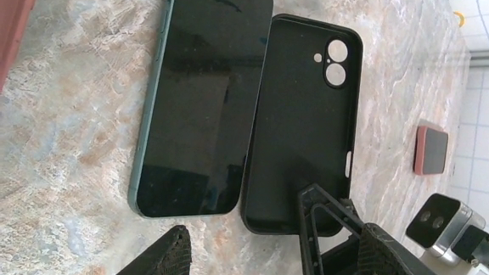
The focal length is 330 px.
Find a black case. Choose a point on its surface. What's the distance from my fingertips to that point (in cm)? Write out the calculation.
Where the fingertips would meet: at (275, 242), depth ≈ 9.6 cm
Black case: at (302, 139), depth ≈ 24.0 cm
Ahead = object depth − fingertip depth = 24.0 − 9.6 = 14.4 cm
Right of the fingertips ≈ 2.2 cm
Down from the fingertips ≈ -2.5 cm
Total distance = √(ahead² + right² + down²) = √(14.4² + 2.2² + (-2.5)²) = 14.8 cm
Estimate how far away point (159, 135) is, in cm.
16.6
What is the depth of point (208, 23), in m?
0.181
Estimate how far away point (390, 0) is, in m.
0.380
